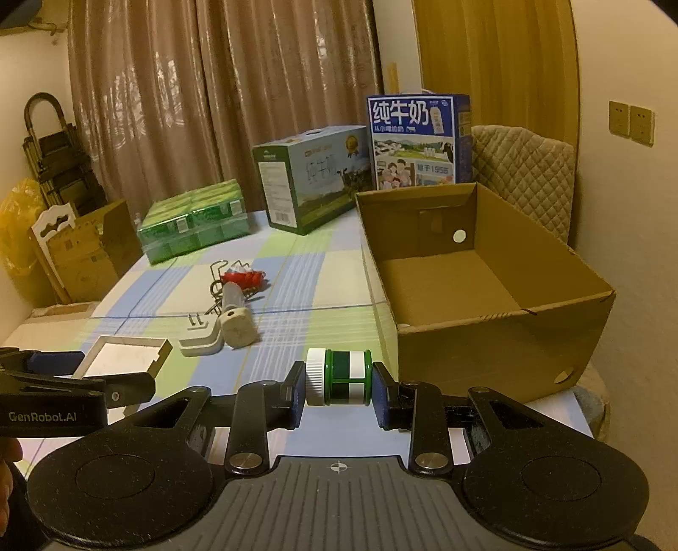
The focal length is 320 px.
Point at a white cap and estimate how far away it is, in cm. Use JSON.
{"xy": [316, 354], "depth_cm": 13.4}
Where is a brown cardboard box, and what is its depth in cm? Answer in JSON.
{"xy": [93, 253], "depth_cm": 104.7}
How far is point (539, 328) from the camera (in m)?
0.216
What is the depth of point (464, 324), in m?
0.209
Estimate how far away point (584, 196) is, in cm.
71.8
